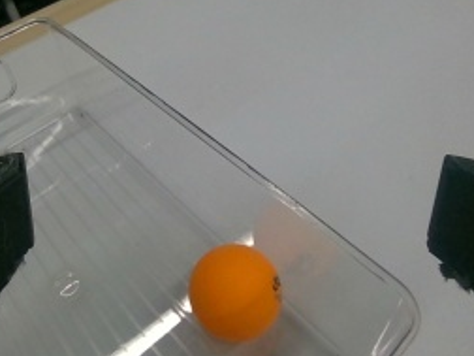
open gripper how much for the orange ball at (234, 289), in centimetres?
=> 3.8 centimetres
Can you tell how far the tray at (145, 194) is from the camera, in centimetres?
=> 25.0 centimetres
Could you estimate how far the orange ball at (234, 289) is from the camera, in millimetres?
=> 164 millimetres
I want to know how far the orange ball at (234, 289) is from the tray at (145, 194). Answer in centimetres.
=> 10.0 centimetres
